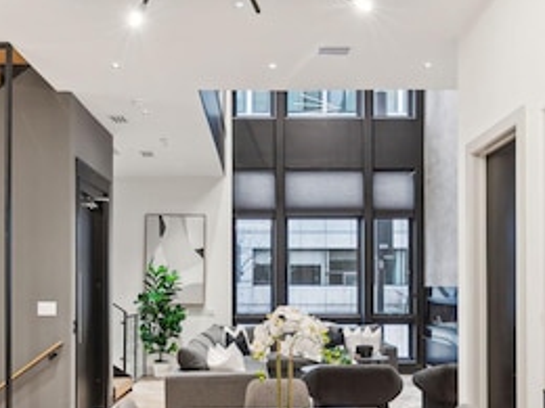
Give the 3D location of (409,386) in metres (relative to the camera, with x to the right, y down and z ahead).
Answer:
(1.82, 2.43, 8.43)

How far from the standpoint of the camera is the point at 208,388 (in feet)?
16.6

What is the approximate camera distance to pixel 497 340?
3.83 metres

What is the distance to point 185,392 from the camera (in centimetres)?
510

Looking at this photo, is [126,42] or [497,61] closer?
[497,61]

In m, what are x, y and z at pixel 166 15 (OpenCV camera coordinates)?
(-0.62, -1.07, 3.93)

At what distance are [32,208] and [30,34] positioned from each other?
1.76 metres

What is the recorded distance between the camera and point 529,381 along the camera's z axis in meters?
3.14

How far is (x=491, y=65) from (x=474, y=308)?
4.77 ft

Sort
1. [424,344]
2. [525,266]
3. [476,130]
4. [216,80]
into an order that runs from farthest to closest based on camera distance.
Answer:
[424,344]
[216,80]
[476,130]
[525,266]

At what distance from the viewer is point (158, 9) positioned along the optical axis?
3.85 meters

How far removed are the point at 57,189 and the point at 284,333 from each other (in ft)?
13.2

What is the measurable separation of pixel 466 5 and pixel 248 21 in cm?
124

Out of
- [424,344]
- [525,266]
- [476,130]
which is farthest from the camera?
[424,344]

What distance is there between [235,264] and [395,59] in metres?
5.68

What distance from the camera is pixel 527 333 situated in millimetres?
3155

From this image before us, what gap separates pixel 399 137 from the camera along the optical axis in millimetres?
10121

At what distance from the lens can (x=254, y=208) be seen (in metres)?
10.00

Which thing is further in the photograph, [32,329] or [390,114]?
[390,114]

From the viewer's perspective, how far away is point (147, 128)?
272 inches

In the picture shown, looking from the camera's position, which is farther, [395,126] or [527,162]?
[395,126]

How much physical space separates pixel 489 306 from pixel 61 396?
145 inches

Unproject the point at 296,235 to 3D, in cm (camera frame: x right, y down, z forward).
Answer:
(37, 51, 1001)
